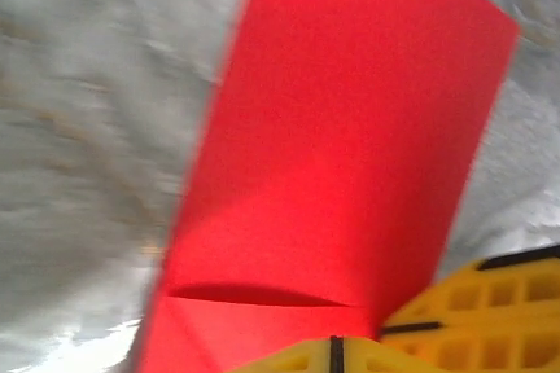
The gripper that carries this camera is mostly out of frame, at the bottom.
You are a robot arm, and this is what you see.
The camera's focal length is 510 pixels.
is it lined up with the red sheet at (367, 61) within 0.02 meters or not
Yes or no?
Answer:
no
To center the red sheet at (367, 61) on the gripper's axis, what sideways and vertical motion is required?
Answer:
right: 0.008 meters, up: 0.042 meters
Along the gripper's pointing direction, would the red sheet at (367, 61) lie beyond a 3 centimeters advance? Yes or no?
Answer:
yes
